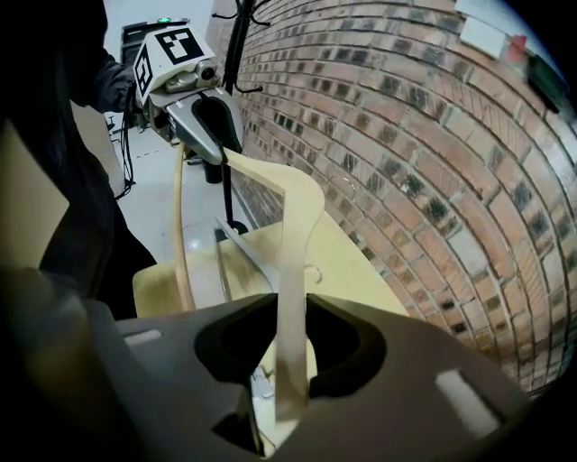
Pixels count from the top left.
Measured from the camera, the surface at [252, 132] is 80 cm away.
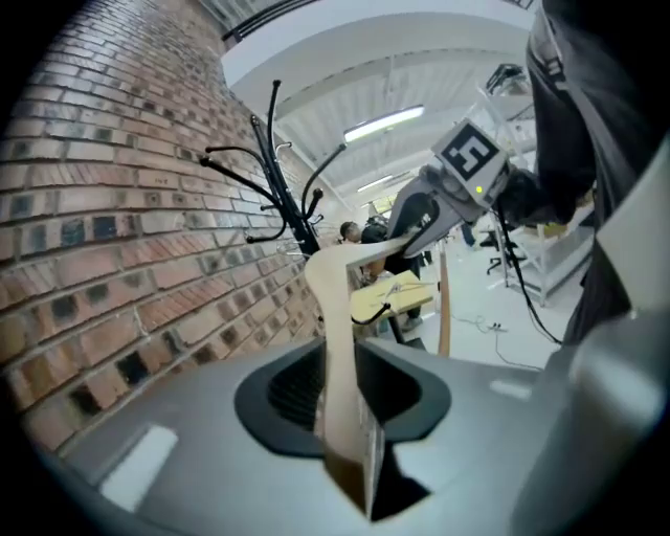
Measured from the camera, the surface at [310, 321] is 66 cm away.
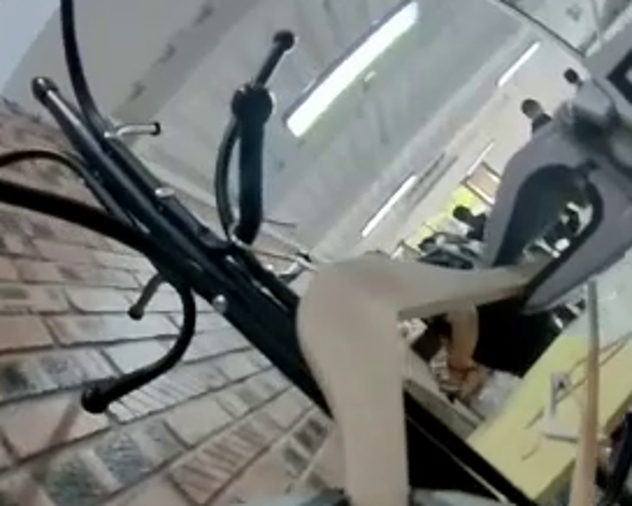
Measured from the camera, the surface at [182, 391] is 44 cm away.
